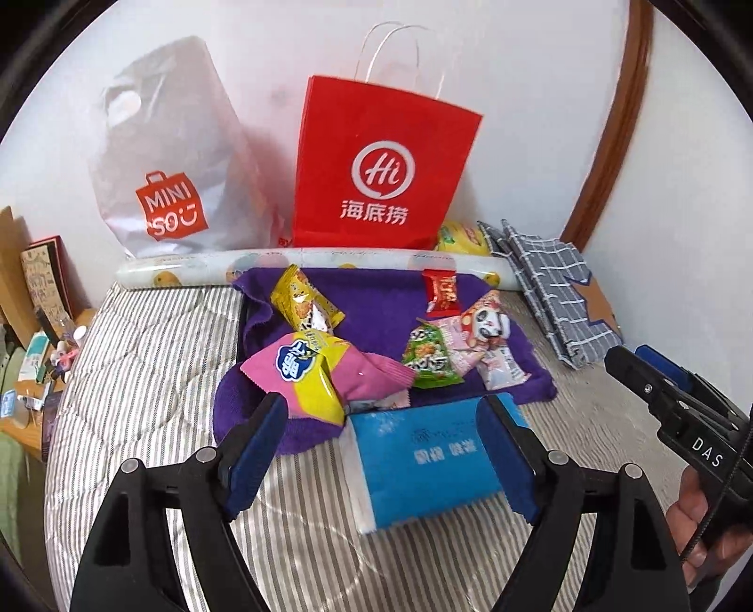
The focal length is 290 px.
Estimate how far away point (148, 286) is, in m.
0.29
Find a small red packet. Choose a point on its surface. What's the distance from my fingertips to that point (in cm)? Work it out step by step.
Where the fingertips would meet: at (381, 396), depth ≈ 13.1 cm
Small red packet: at (443, 292), depth ≈ 39.2 cm
Forward = object depth - fingertip depth = 39.2 - 13.1 = 26.1 cm
Right of the fingertips ≈ 8.4 cm
Down from the fingertips ≈ -7.4 cm
Total distance = √(forward² + right² + down²) = √(26.1² + 8.4² + (-7.4)²) = 28.4 cm
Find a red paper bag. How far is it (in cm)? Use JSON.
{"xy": [381, 165], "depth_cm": 34.3}
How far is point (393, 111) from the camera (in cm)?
29.0
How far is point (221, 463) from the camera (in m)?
0.07
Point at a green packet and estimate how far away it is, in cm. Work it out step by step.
Location: (428, 360)
Edges: (413, 329), (440, 387)
Apparent span = √((440 - 413)² + (387 - 329)²) = 64 px
True span ≈ 6.8 cm
Depth = focal length × true span / apparent span = 290 × 6.8 / 64 = 30.8 cm
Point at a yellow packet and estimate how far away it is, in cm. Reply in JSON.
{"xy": [301, 301], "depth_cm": 29.4}
